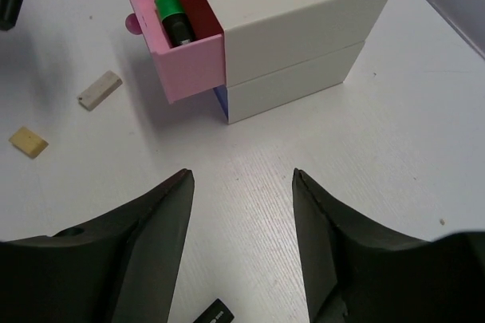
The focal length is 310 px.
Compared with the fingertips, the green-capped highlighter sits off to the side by 80 mm to the left.
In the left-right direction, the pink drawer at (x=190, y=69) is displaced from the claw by 50 mm to the left.
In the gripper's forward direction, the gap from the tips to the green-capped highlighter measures 219 mm.
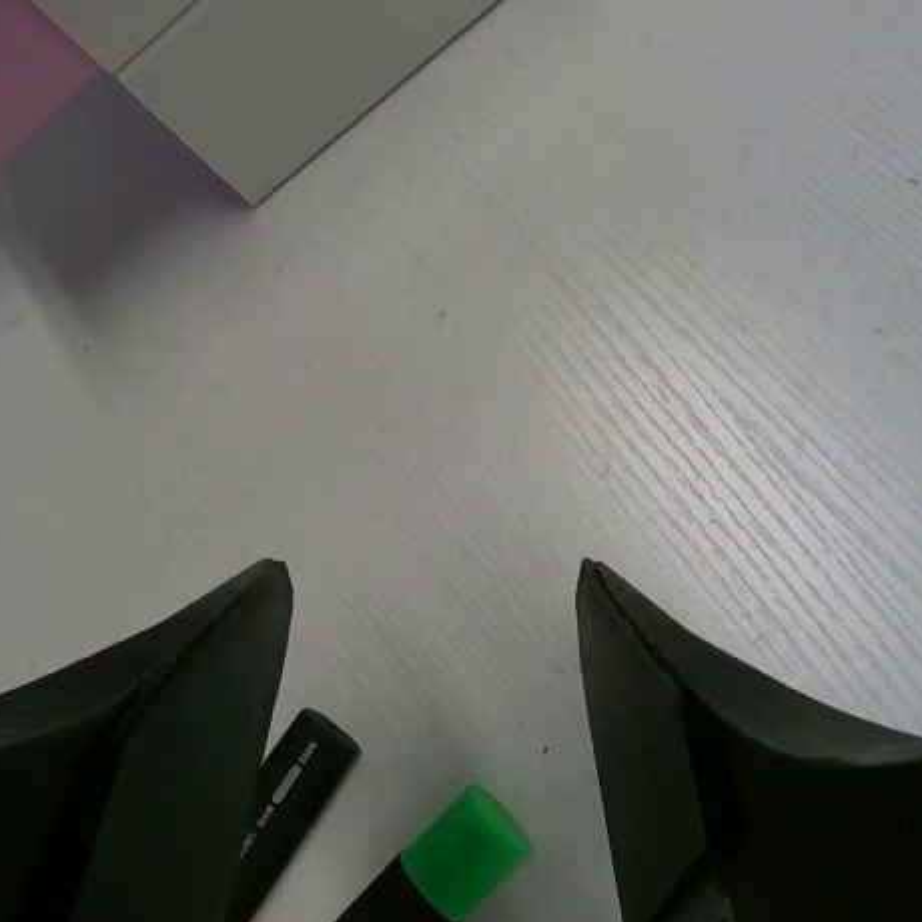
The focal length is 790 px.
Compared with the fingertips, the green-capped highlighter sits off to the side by 8 mm to the right.
